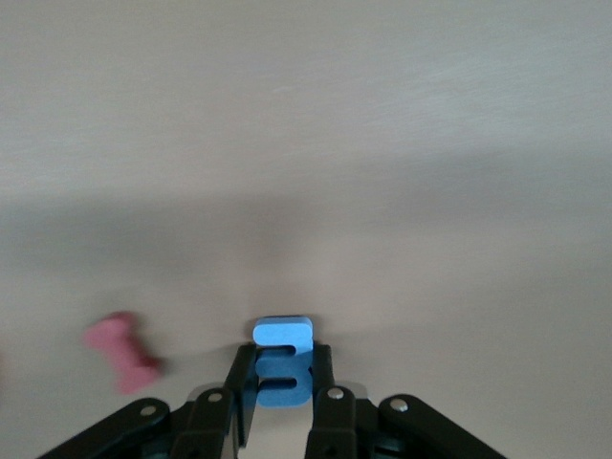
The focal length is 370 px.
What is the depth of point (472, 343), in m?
0.170
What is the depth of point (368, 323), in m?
0.164
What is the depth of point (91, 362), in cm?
15.8
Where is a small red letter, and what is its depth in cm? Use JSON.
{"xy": [122, 350], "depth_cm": 15.2}
